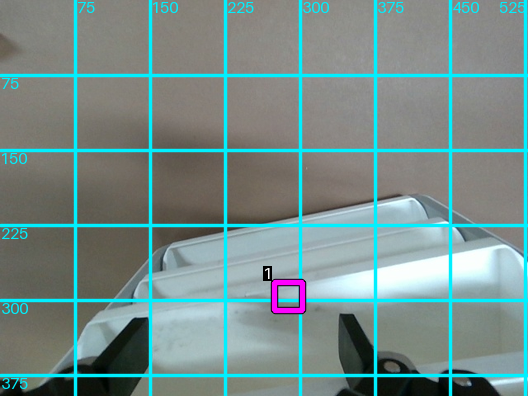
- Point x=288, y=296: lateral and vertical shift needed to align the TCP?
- 2.3 centimeters right, 0.5 centimeters up
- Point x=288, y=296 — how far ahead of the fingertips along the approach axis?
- approx. 2.2 centimeters
